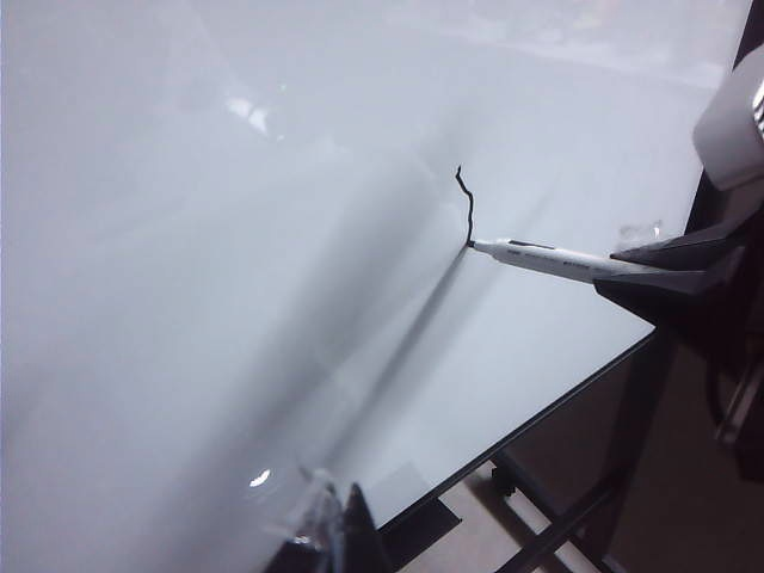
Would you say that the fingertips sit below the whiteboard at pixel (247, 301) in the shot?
yes
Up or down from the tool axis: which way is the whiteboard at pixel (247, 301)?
down
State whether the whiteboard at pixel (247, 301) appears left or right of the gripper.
left
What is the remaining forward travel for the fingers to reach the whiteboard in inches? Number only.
6.4
